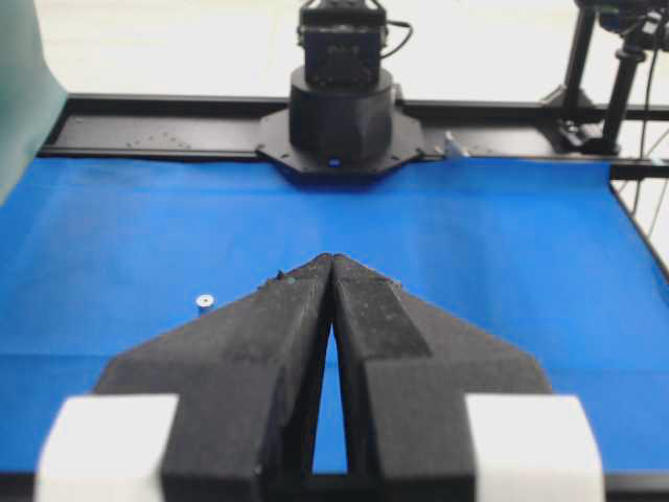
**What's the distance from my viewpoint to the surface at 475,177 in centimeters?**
Approx. 74 cm.

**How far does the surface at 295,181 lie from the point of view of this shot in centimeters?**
Approx. 74 cm.

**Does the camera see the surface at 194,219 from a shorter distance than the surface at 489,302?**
Nope.

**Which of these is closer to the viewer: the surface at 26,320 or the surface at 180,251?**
The surface at 26,320.

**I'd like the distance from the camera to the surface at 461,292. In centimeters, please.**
Approx. 57 cm.

